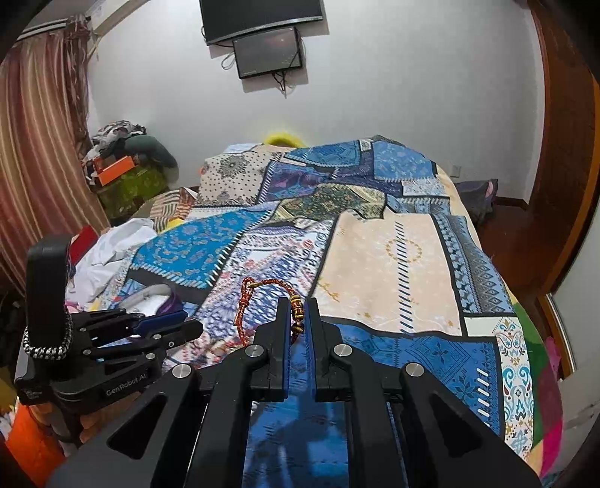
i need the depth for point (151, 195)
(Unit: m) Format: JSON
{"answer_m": 1.52}

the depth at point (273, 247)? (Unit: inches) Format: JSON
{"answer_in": 14}

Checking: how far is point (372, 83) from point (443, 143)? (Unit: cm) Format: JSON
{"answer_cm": 63}

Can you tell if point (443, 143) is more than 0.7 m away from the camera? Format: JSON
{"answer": true}

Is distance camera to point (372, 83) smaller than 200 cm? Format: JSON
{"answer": true}

